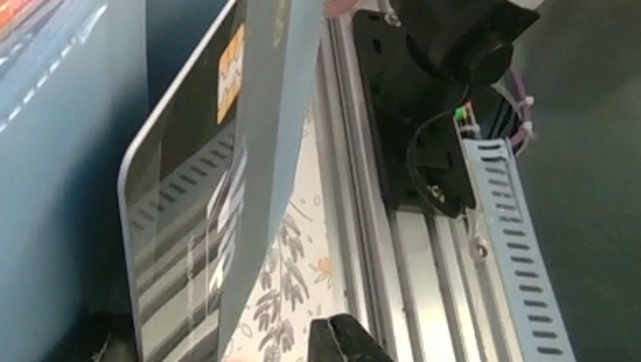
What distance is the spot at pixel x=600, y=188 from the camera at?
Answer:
About 61.8 centimetres.
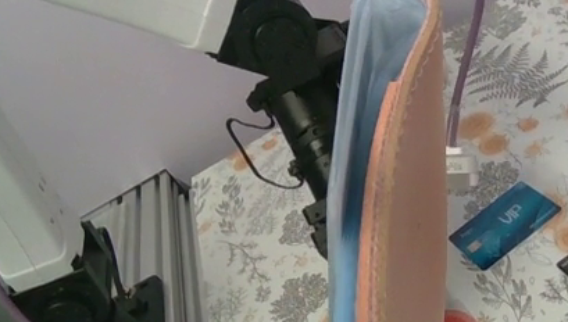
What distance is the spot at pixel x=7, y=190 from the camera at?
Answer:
About 43.6 centimetres.
